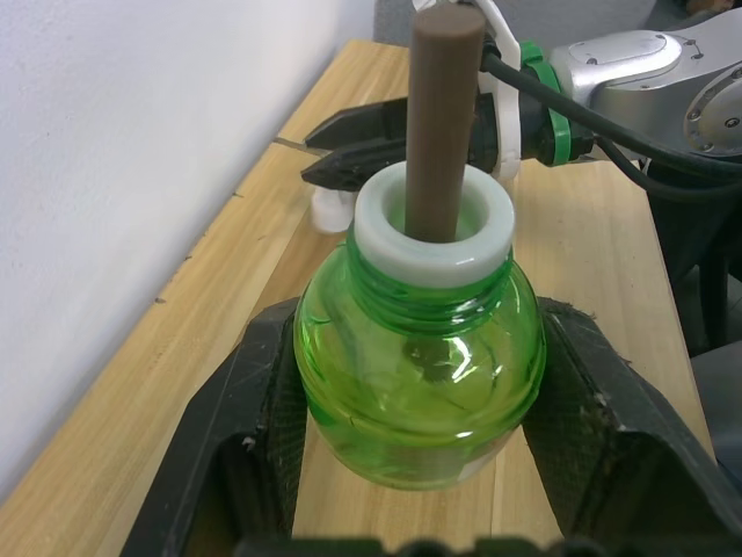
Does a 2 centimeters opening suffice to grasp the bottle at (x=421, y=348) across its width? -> No.
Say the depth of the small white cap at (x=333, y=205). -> Approx. 28.0 centimeters.
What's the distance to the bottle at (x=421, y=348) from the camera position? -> Approx. 6.6 centimeters.
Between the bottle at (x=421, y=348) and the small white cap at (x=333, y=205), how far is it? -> Approx. 22.3 centimeters.
